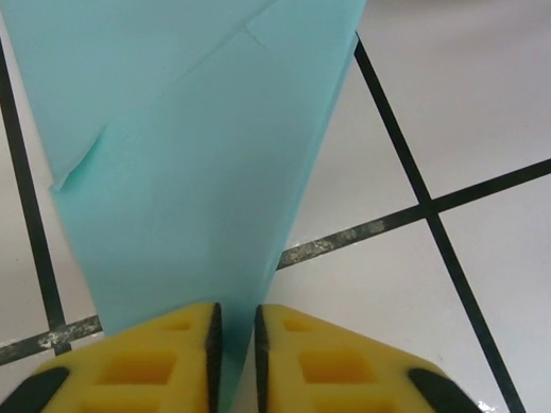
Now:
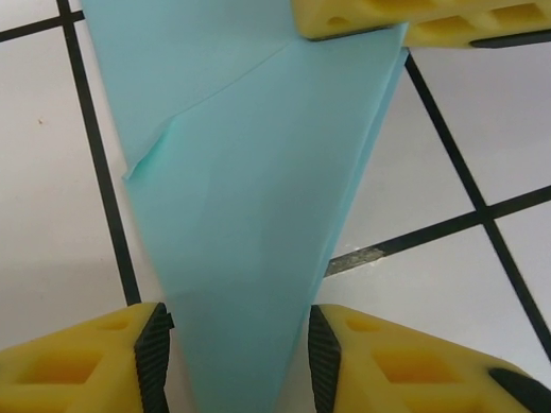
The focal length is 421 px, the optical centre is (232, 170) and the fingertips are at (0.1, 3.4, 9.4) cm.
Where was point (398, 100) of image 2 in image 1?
[347, 89]
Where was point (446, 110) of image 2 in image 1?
[394, 100]
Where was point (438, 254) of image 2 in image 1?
[382, 249]
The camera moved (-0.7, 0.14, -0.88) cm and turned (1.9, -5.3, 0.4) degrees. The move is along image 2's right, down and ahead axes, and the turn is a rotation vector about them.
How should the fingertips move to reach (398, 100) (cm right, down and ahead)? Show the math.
Match in image 1: (347, 89)
Lens distortion: small, but there's too little parallax to triangulate reliably
Depth by eye ~ 12.8 cm
Right of the camera = (x - centre x) * depth / focal length = (398 - 232) * 12.8 / 421 = 5.0 cm
Down from the camera = (y - centre y) * depth / focal length = (100 - 170) * 12.8 / 421 = -2.1 cm
Offset = (right, down, depth) - fingertips = (5.0, -2.1, 12.8) - (0.1, 3.4, 9.4) = (4.9, -5.5, 3.4) cm
Between the fingers? no
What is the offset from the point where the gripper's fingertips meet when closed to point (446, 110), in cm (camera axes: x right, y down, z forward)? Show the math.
Match in image 1: (394, 100)
Lens distortion: small
With the camera's turn undone = (394, 100) rotated by (-1.9, 5.3, -0.4) degrees = (439, 110)
Disparity in x = 439 - 446 = -7 px, too small to triangulate
Depth by eye ~ 12.7 cm
Right of the camera = (x - centre x) * depth / focal length = (446 - 232) * 12.7 / 421 = 6.5 cm
Down from the camera = (y - centre y) * depth / focal length = (110 - 170) * 12.7 / 421 = -1.8 cm
Offset = (right, down, depth) - fingertips = (6.5, -1.8, 12.7) - (0.1, 3.4, 9.4) = (6.4, -5.2, 3.3) cm
Between the fingers? no
